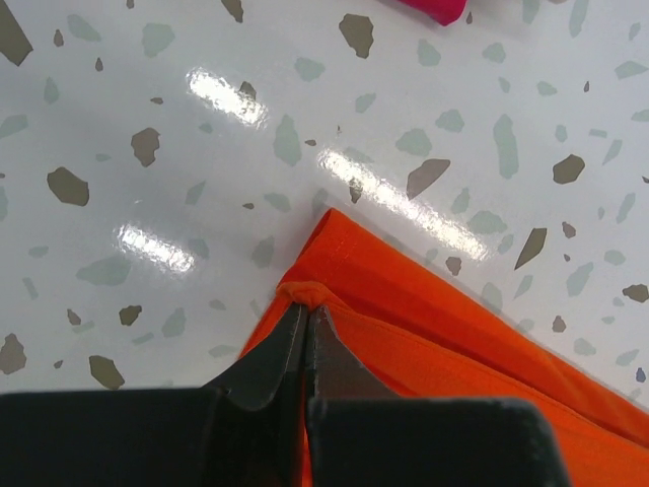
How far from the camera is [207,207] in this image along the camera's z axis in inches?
7.31

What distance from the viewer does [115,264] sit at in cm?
18.5

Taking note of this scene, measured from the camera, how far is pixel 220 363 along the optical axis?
0.203m

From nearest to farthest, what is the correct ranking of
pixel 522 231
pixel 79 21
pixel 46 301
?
pixel 79 21 < pixel 46 301 < pixel 522 231

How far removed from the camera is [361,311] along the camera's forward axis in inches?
8.10

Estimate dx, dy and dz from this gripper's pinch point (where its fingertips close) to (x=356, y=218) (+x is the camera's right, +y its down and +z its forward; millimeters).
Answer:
(21, -38, 49)

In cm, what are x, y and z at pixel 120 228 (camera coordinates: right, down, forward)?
(-9.8, -0.8, 18.2)

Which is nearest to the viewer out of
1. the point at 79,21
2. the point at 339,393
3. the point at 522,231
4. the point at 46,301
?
the point at 339,393

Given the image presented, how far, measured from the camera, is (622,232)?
0.728ft

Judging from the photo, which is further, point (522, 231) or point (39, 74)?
point (522, 231)

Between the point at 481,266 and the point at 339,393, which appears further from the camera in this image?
the point at 481,266

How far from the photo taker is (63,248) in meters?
0.180

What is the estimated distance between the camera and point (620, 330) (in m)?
0.236

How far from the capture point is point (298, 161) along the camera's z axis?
187mm

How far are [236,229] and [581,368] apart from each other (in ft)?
0.720

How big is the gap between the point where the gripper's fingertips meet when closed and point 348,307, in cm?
5.7

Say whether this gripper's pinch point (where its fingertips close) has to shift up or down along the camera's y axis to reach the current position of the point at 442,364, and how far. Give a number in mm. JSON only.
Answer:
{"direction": "down", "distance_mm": 40}

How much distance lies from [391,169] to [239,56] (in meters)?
0.087

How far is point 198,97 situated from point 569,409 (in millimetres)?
263

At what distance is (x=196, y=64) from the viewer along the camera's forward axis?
0.172 meters

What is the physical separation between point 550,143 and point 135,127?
0.666 ft

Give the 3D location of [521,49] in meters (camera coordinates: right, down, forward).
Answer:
(0.093, -0.097, 0.191)

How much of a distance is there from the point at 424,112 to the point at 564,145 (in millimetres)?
79

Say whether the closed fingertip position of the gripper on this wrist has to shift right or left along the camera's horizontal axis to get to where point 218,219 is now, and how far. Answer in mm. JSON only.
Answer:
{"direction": "left", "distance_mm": 45}

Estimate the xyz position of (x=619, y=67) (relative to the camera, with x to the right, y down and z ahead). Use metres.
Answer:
(0.148, -0.092, 0.201)

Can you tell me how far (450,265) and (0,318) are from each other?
22.1 centimetres

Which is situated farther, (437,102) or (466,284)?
(466,284)
